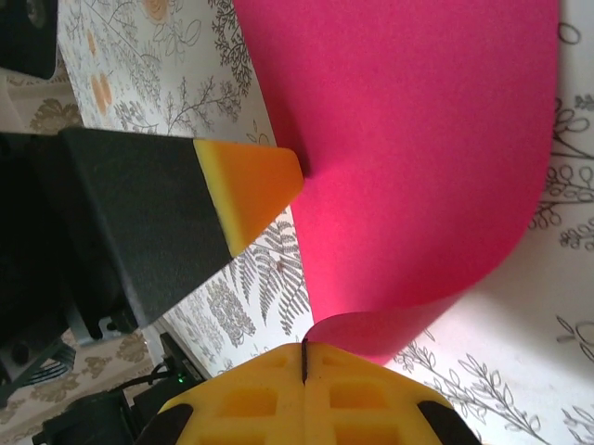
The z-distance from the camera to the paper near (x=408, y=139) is 9 cm.
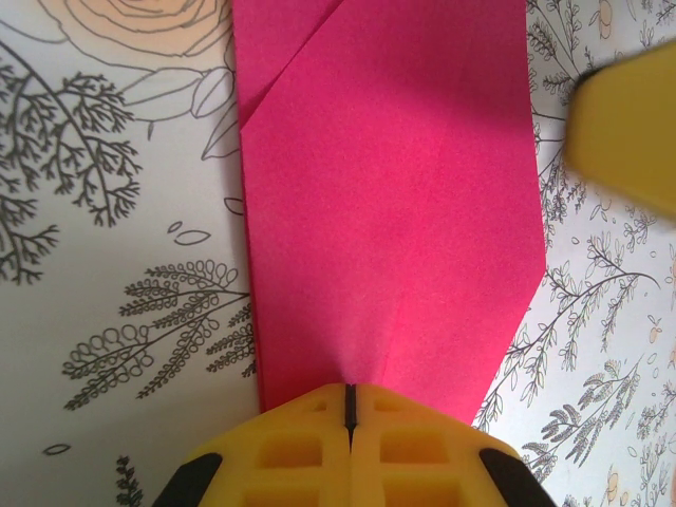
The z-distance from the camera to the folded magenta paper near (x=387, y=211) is 10 cm.
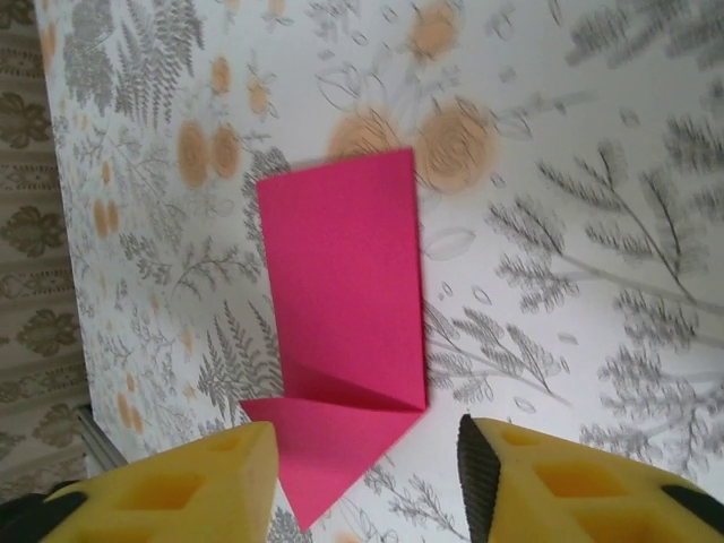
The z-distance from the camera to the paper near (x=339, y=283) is 19 cm.
